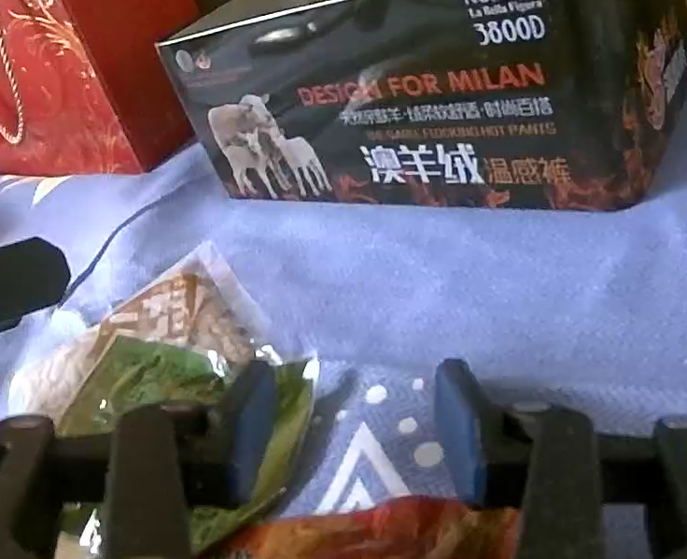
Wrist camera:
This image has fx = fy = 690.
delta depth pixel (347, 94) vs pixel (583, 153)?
4.0 cm.
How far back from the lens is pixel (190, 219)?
32.8 cm.
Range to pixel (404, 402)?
17.6 cm.
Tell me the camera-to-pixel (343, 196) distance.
28.3 cm.
